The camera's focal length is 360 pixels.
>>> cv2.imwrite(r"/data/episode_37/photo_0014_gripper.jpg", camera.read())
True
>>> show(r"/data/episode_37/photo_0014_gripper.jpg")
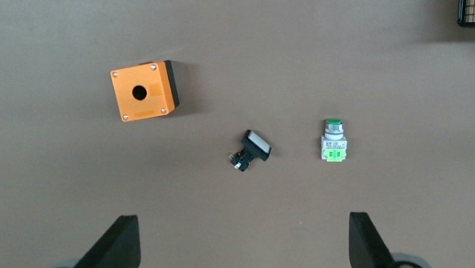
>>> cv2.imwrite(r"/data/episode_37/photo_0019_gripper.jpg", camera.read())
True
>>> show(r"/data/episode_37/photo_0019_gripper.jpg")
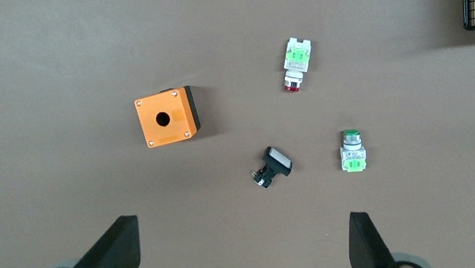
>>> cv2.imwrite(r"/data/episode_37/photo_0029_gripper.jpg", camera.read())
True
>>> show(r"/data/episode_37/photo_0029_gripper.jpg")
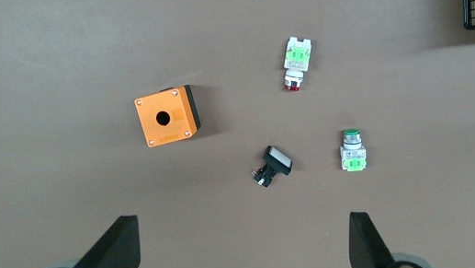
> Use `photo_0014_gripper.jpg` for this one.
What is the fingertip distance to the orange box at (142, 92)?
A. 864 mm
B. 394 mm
B
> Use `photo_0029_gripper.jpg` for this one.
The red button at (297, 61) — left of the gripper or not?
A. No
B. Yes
A
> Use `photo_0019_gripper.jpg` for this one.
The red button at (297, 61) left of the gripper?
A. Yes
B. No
B
